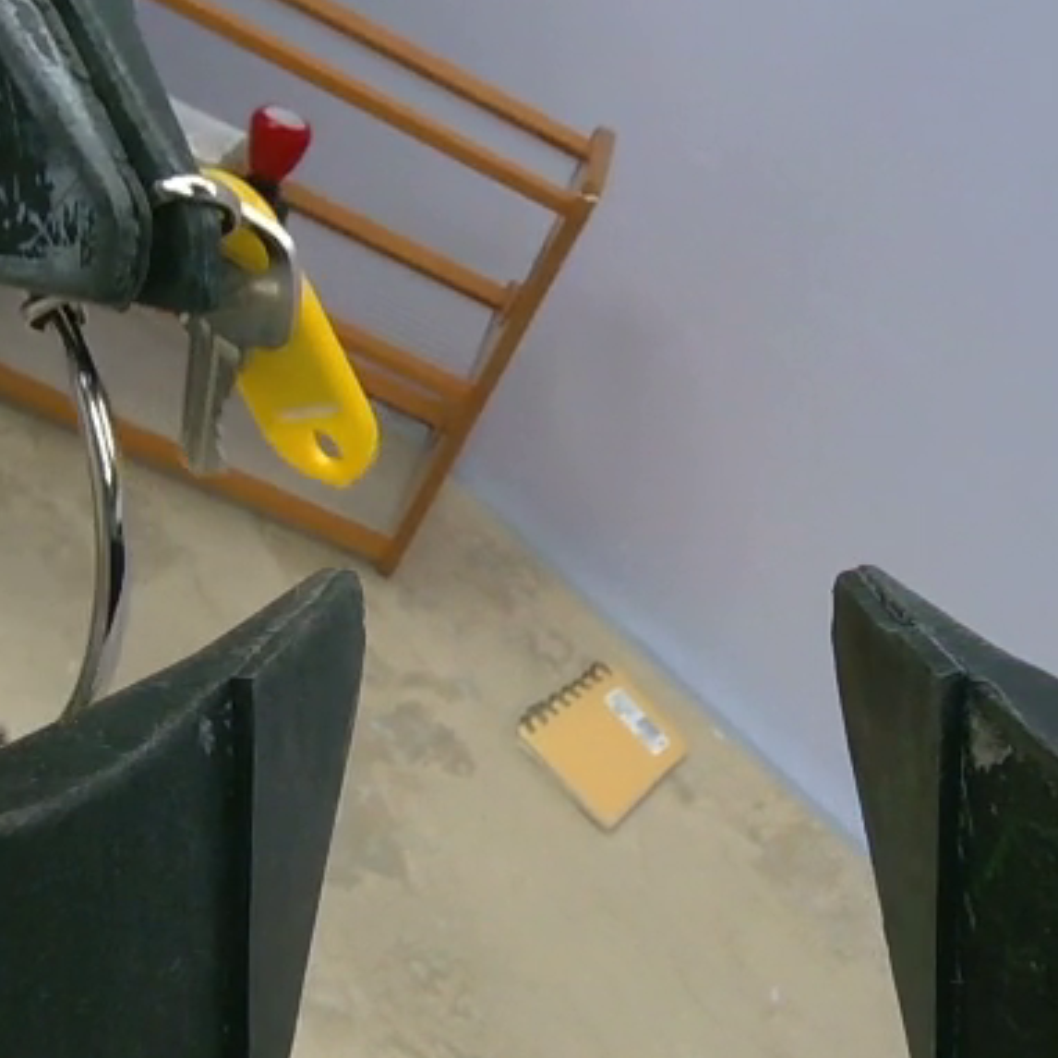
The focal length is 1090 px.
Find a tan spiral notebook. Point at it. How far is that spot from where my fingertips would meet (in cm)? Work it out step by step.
Where the fingertips would meet: at (597, 587), depth ≈ 15.0 cm
Tan spiral notebook: at (596, 732), depth ≈ 69.7 cm
Forward = object depth - fingertip depth = 69.7 - 15.0 = 54.7 cm
Right of the fingertips ≈ -0.5 cm
Down from the fingertips ≈ 15.1 cm
Total distance = √(forward² + right² + down²) = √(54.7² + (-0.5)² + 15.1²) = 56.7 cm
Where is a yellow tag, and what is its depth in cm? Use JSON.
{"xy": [300, 389], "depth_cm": 15.6}
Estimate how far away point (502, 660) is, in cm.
71.8
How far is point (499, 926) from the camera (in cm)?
57.4
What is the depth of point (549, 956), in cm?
57.5
